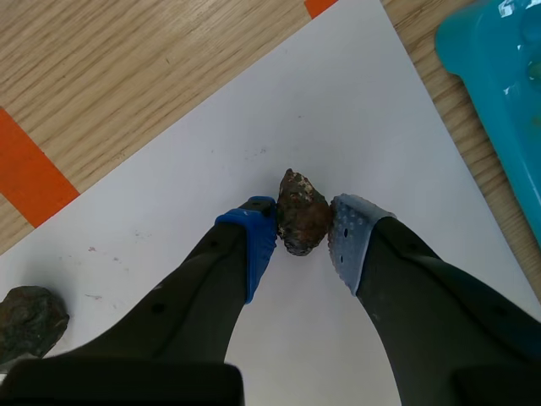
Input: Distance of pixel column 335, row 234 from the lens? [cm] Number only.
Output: 12.9
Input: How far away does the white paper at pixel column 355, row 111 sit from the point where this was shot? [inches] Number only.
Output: 4.5
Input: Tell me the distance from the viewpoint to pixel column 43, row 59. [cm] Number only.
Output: 10.2
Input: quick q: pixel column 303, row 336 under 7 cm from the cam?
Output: no
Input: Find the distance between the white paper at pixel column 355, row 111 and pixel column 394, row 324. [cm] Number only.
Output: 7.0
